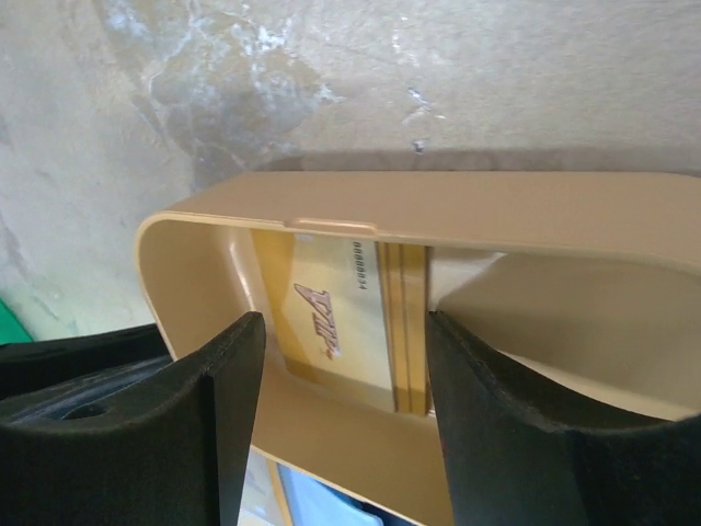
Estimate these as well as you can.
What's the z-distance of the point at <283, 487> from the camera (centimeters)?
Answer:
Approximately 27.7 cm.
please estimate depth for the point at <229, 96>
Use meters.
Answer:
Depth: 0.161 m.
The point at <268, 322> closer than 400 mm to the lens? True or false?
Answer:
true
